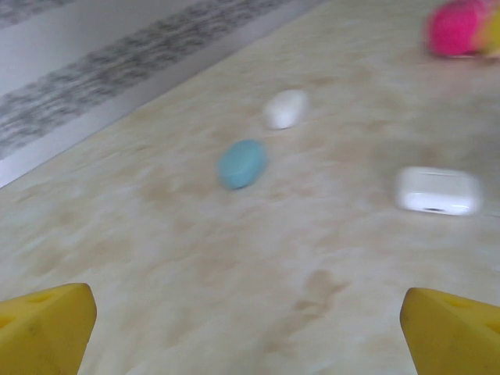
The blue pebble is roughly 6.0 centimeters across.
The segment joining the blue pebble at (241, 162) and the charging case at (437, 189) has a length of 17.9 centimeters.
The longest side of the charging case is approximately 7.1 centimeters.
